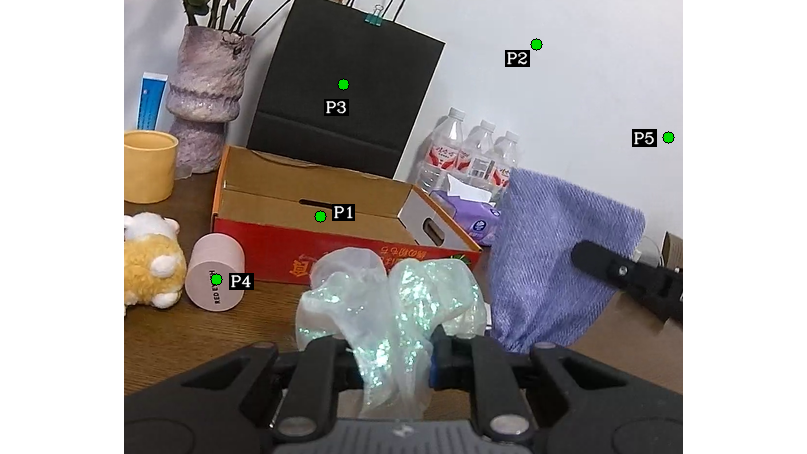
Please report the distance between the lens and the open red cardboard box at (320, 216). Its depth is about 55.5 cm.
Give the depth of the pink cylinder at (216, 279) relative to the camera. About 28.0 cm from the camera.
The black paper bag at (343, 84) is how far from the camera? It's roughly 52.8 cm from the lens.
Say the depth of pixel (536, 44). 69.1 cm, roughly.
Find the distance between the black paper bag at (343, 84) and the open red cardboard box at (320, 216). Estimated: 20.8 cm.
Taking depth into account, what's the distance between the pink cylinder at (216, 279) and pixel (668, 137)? They're about 123.8 cm apart.
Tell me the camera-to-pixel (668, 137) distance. Around 91.6 cm.
